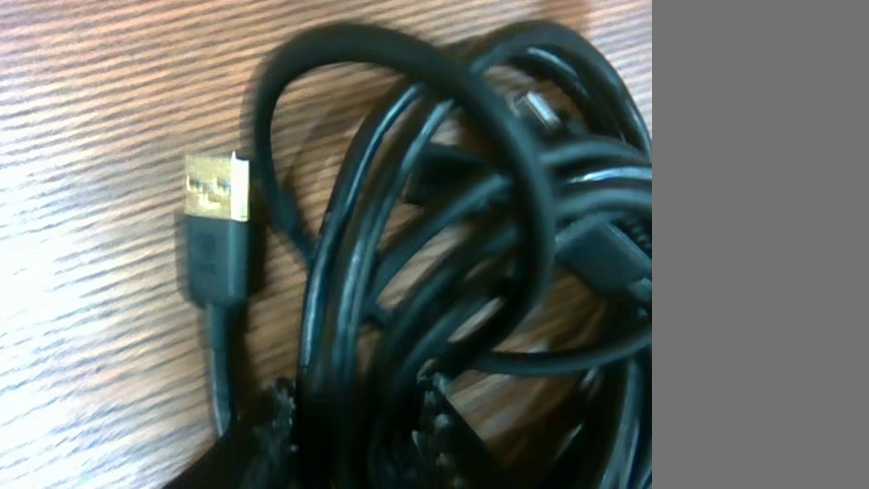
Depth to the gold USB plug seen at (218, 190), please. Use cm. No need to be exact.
about 9 centimeters
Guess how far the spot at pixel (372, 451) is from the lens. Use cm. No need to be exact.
about 9 centimeters
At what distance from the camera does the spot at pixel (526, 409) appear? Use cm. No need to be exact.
about 12 centimeters
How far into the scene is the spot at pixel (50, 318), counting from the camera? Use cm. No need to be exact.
about 10 centimeters
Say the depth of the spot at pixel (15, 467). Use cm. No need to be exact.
about 10 centimeters
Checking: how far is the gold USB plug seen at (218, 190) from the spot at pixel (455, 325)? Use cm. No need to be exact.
about 6 centimeters
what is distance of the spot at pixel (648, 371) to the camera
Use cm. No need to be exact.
about 11 centimeters
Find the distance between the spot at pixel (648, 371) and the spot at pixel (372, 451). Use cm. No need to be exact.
about 8 centimeters
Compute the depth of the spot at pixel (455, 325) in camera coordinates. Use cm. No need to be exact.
about 9 centimeters
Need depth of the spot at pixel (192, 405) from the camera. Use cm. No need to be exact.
about 10 centimeters
